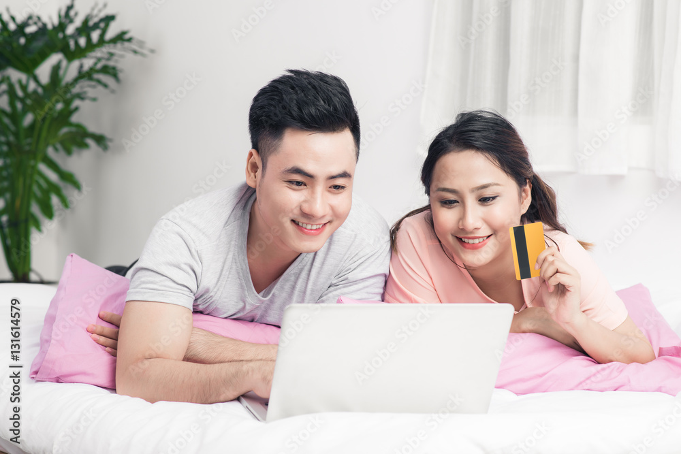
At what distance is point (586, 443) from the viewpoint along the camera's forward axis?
0.80 metres

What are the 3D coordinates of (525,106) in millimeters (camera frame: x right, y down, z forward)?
(586, -382, 1858)

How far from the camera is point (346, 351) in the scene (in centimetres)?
81

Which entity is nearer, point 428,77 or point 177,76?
point 428,77

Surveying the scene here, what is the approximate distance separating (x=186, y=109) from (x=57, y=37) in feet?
2.15

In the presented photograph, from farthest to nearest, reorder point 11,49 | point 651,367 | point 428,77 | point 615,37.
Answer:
point 11,49
point 428,77
point 615,37
point 651,367

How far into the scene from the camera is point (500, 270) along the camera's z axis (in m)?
1.34

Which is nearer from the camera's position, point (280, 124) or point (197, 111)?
point (280, 124)

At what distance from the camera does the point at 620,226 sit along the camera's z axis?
1.77 m

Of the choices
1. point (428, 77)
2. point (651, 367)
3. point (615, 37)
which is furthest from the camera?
point (428, 77)

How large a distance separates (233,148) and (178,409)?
189 cm

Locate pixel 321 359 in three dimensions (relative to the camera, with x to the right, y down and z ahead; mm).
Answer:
(-26, 182, 809)

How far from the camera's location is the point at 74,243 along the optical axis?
11.7 ft

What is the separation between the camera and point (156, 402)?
979 mm

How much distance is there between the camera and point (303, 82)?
119cm

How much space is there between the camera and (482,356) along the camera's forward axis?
842 mm

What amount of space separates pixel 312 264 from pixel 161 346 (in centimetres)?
39

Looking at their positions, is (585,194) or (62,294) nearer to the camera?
(62,294)

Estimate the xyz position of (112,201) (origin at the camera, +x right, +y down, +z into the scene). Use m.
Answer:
(-1.29, -0.14, 3.31)

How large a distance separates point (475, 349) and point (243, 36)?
2.15 m

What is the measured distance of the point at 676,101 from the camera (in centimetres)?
159

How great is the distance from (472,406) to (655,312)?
0.75m

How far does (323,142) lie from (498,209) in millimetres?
401
